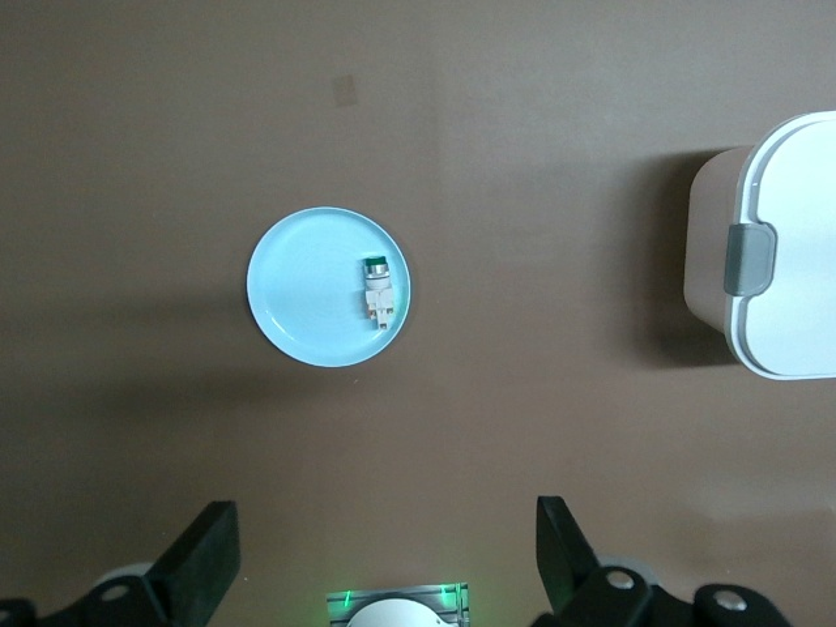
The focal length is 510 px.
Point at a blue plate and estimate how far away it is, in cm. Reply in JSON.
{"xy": [306, 284], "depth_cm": 58.4}
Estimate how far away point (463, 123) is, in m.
0.551
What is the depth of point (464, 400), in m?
0.631
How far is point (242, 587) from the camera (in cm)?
68.9
